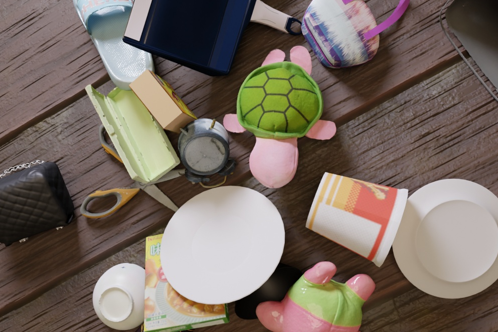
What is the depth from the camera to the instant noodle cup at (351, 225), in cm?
71.4
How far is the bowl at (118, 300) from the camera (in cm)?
80.0
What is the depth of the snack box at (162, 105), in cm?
76.4
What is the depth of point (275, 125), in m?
0.708
